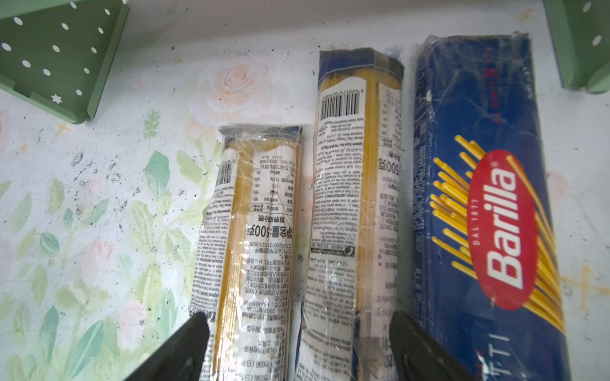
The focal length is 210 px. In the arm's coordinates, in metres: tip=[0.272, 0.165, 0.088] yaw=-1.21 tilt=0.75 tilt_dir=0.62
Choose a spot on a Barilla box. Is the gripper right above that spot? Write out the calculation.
Barilla box: at (488, 292)
Where the gripper would land: (314, 302)
Gap right in the image ≈ 0.097 m
Gap up in the image ≈ 0.008 m
Image right, in the arm's axes = (cos(yaw), sin(yaw)) = (cos(-1.21), sin(-1.21)) = (0.353, -0.936)
Image up, in the arm's axes = (-sin(yaw), cos(yaw)) = (0.936, 0.353)
Move = gap right × image right + gap up × image up = 0.097 × (0.353, -0.936) + 0.008 × (0.936, 0.353) = (0.042, -0.088) m
New position = tip + move = (0.272, 0.165) + (0.042, -0.088) = (0.314, 0.077) m
Distance to move = √(0.042² + (-0.088)²) = 0.098 m
Lined up (within 0.02 m)? 0.098 ≥ 0.02, so no
